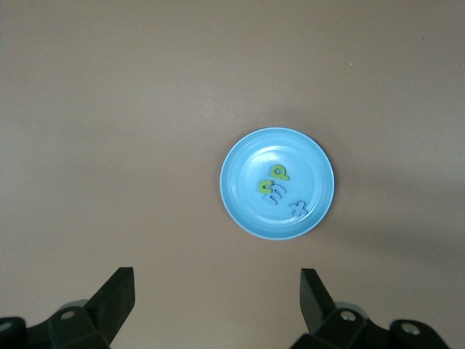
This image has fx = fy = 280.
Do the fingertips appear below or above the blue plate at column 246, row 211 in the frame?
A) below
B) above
A) below

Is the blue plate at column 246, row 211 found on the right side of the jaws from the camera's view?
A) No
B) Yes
B) Yes

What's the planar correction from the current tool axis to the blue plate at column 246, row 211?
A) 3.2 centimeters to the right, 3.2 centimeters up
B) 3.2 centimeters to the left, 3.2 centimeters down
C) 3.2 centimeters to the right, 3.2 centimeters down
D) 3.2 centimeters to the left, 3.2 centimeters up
C) 3.2 centimeters to the right, 3.2 centimeters down

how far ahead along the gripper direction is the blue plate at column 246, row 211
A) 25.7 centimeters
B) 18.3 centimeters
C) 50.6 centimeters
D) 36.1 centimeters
D) 36.1 centimeters

